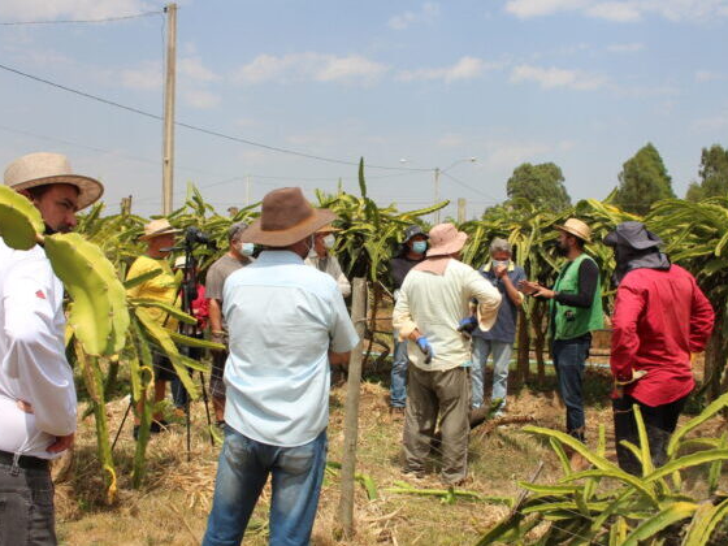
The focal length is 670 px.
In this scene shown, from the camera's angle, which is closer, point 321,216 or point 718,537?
point 718,537

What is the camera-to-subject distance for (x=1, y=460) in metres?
2.04

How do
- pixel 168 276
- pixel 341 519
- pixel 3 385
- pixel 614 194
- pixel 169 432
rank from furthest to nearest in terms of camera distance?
pixel 614 194
pixel 169 432
pixel 168 276
pixel 341 519
pixel 3 385

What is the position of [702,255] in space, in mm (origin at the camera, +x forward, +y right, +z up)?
(4565, 2325, 120)

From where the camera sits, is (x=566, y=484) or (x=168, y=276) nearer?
(x=566, y=484)

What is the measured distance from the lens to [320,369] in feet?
8.83

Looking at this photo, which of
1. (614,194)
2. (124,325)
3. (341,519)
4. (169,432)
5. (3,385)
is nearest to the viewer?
(124,325)

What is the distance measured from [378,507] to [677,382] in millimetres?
1953

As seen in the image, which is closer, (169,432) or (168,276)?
(168,276)

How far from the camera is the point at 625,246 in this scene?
403cm

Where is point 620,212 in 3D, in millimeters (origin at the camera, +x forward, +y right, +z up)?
(6561, 2528, 595)

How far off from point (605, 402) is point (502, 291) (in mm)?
2127

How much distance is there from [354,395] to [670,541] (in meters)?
1.88

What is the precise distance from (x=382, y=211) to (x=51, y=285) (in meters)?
5.83

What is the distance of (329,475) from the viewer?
4775 mm

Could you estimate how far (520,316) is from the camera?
762cm

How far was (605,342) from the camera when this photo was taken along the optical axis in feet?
34.5

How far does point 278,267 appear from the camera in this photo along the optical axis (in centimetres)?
267

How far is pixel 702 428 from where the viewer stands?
17.1ft

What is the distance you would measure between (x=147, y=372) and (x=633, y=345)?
2807mm

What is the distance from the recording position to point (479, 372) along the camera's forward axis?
6363mm

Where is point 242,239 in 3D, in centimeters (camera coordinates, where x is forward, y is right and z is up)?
(268, -48, 13)

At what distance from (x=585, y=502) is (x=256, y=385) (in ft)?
4.22
